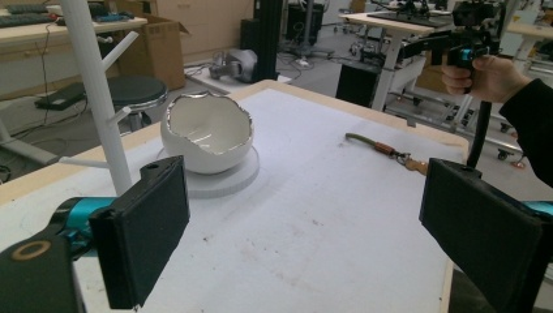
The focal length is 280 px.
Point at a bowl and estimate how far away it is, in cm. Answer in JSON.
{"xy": [206, 133], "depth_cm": 46.6}
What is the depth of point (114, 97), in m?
1.142
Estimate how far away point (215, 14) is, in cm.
325.6
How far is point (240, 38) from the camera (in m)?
3.600
